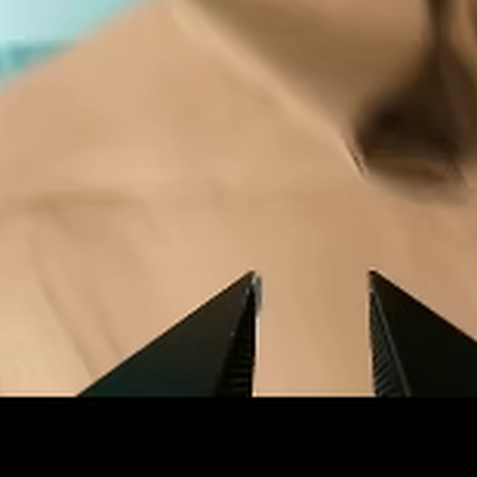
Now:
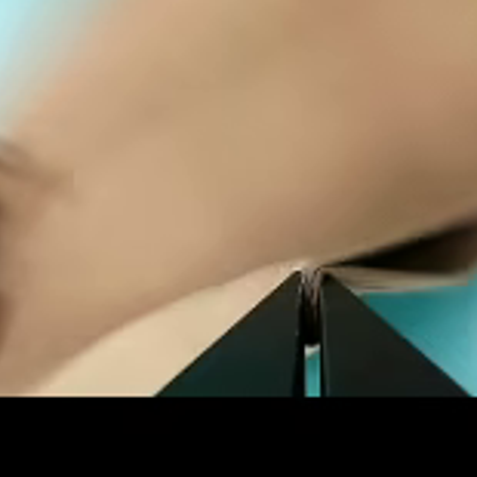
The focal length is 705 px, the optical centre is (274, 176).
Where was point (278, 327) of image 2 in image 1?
on the gripper
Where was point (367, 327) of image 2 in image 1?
on the gripper
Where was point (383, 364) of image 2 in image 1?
on the gripper
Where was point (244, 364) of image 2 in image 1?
on the gripper
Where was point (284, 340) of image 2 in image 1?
on the gripper
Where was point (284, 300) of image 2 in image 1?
on the gripper
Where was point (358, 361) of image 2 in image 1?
on the gripper
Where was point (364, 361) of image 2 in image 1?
on the gripper
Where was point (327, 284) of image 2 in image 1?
on the gripper
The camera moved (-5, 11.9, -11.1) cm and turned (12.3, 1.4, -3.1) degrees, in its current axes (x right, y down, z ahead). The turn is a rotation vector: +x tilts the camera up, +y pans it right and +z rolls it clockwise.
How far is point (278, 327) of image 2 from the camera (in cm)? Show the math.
Match in image 1: it moves with the camera, so can't triangulate
Depth ≈ 12.8 cm
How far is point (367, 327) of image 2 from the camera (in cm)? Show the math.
Match in image 1: it moves with the camera, so can't triangulate
Depth ≈ 12.8 cm
